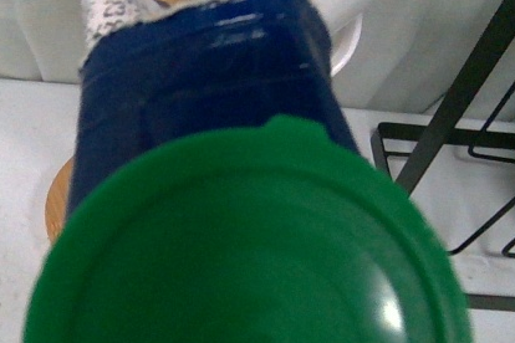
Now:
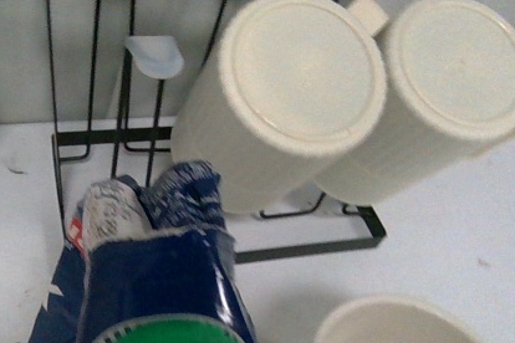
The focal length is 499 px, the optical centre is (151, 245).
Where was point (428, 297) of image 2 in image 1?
out of view
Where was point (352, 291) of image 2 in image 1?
out of view
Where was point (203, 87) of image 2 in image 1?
out of view
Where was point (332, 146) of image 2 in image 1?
out of view
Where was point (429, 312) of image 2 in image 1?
out of view
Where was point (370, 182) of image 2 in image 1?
out of view
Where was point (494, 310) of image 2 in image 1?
out of view
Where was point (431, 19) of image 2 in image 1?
out of view
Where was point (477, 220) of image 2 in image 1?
out of view
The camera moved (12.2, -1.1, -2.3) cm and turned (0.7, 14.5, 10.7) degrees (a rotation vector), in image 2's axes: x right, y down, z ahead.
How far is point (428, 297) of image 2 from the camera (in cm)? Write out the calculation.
Match in image 1: out of view, so can't triangulate
Depth by eye: about 33.5 cm
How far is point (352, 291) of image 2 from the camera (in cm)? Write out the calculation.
Match in image 1: out of view, so can't triangulate
Depth by eye: about 33.1 cm
